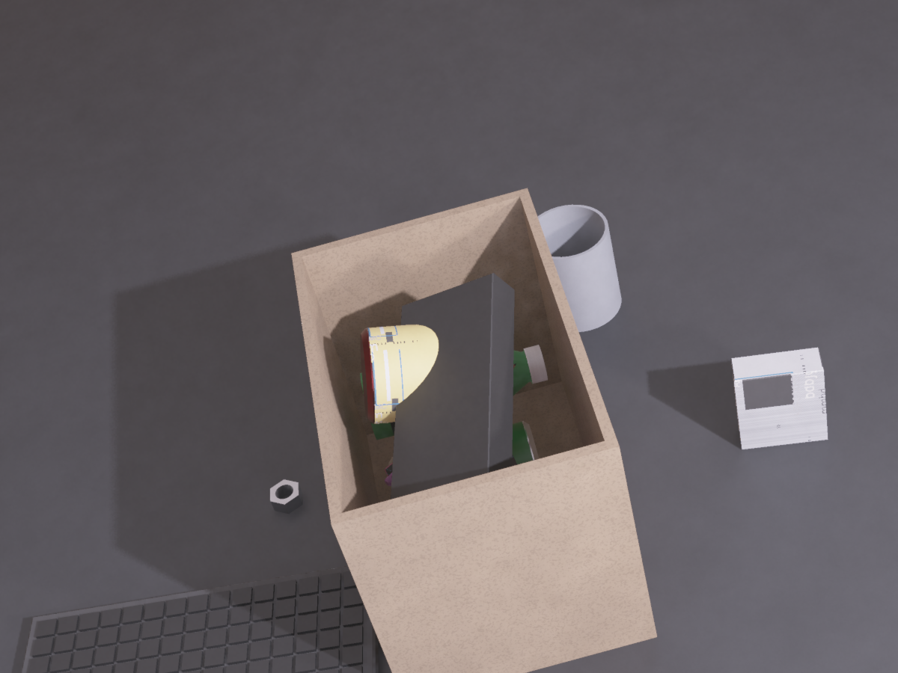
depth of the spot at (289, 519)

1.33 m

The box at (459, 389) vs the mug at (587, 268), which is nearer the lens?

the box

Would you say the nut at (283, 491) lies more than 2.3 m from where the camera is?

nope

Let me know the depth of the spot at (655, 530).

1.23 m

